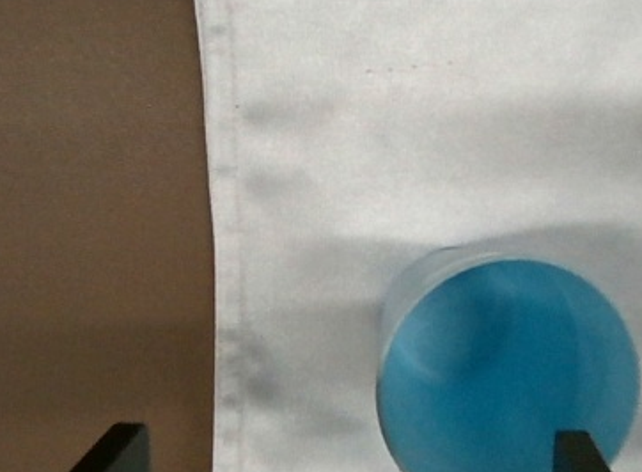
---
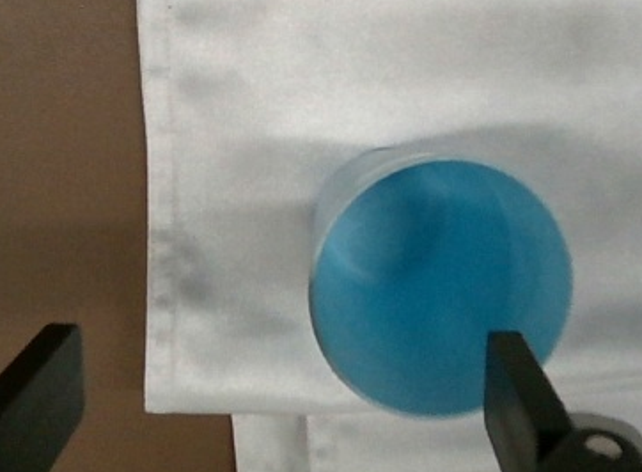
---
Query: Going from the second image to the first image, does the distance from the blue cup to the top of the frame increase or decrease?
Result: Increase
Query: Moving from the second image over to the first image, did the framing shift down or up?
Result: Up
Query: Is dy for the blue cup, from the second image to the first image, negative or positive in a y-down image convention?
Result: Positive
